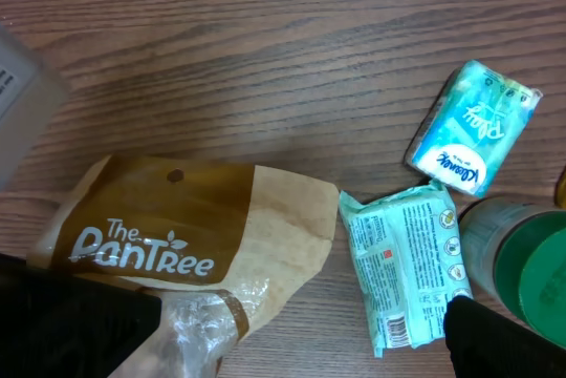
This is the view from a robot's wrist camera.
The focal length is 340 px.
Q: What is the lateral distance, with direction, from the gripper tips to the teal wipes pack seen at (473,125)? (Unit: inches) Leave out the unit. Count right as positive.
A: +4.7
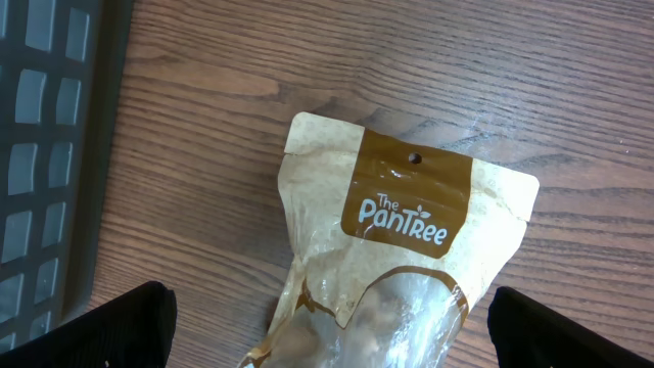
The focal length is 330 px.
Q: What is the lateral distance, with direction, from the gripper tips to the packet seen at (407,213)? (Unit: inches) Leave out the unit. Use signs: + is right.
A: +1.7
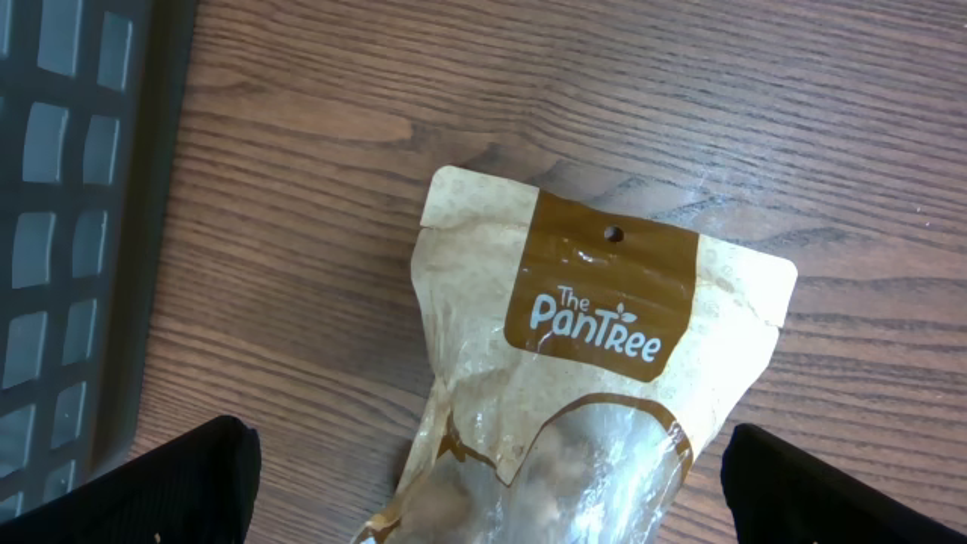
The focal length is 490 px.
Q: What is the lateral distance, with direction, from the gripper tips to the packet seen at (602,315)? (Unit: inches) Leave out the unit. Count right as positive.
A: +1.7
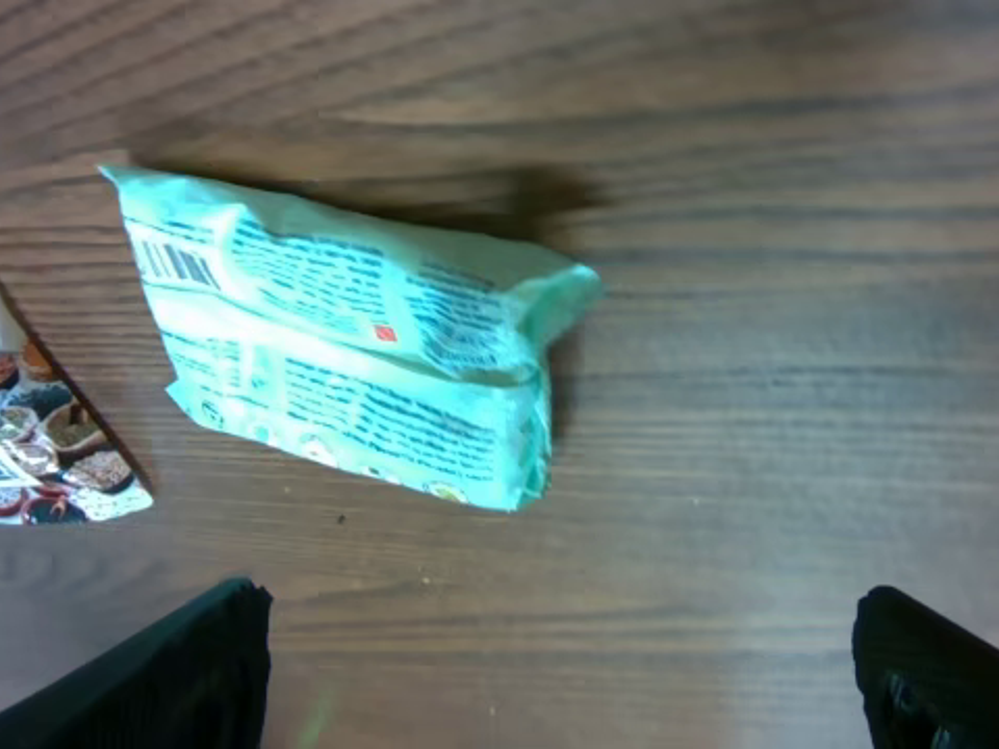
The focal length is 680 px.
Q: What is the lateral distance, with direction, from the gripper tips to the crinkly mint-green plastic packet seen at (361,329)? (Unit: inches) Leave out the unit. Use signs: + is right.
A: -2.0
